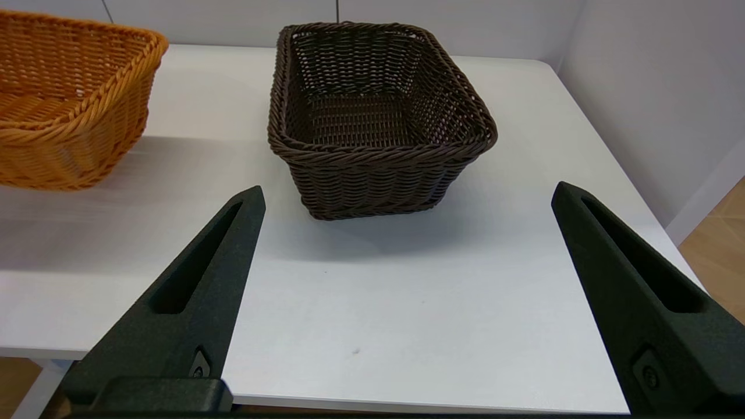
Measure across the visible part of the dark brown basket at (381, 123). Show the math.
Physical span ≈ 19.9 cm
Opposite edges: (269, 122), (491, 118)
Span in the image = √((491 - 269)² + (122 - 118)²) = 222 px
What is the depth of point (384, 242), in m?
0.352
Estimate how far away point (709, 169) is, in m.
0.380
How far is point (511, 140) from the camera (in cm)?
48.7
